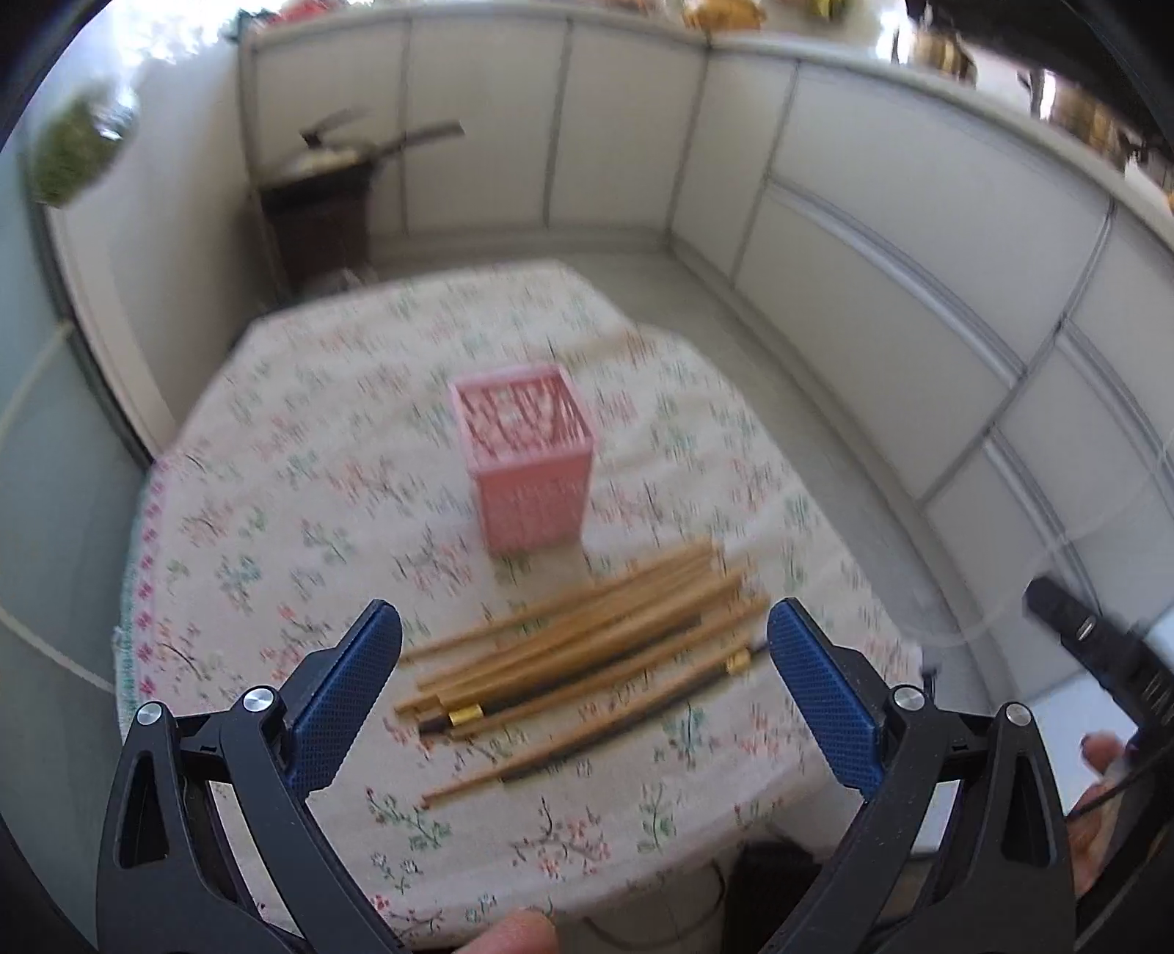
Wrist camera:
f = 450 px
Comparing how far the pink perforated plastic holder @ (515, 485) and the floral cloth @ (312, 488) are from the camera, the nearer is the pink perforated plastic holder.
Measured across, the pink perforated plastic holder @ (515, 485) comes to 7.1 centimetres.
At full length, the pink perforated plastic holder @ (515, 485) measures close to 12.2 centimetres.
